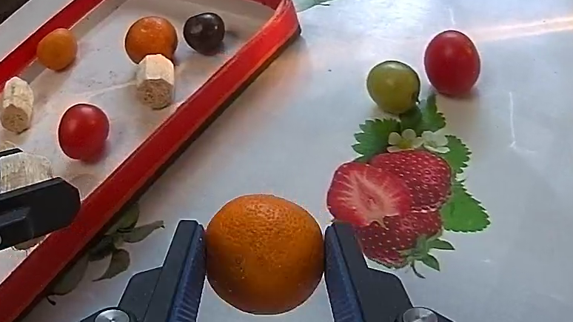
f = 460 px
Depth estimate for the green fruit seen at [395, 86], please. About 217 mm.
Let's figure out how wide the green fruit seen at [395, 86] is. 25 mm or so.
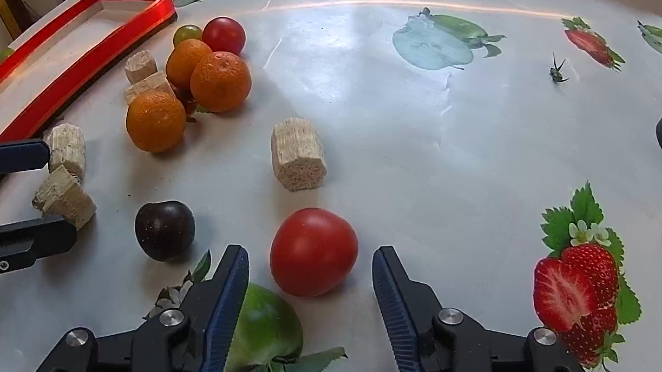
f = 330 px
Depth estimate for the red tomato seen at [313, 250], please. About 114 mm.
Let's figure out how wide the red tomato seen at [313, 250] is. 30 mm or so.
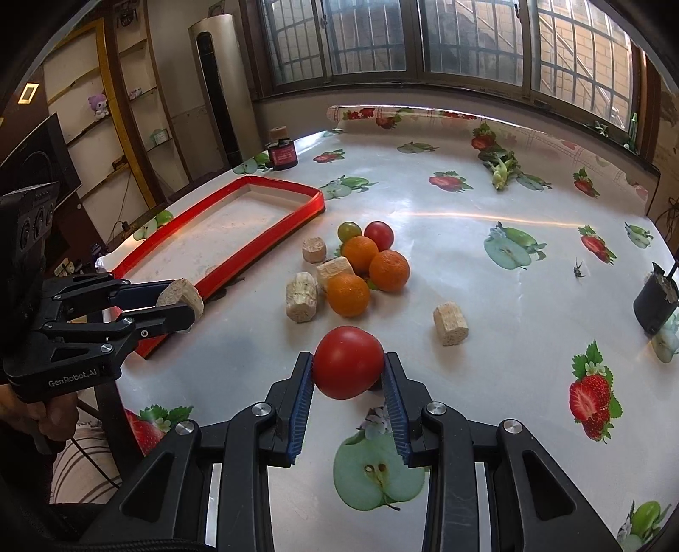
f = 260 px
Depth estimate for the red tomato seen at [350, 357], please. About 107 mm.
